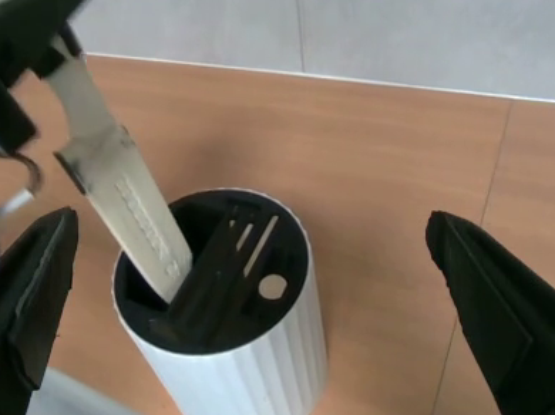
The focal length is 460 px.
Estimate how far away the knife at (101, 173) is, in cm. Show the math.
Real size ≈ 4.5 cm
Endpoints: (77, 187), (139, 152)
Size in the image = √((139 - 77)² + (187 - 152)²) = 71 px
Depth = focal length × real size / size in the image = 460 × 4.5 / 71 = 29.2 cm
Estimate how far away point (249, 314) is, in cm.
31.5
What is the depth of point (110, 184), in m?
0.288
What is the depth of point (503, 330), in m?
0.095
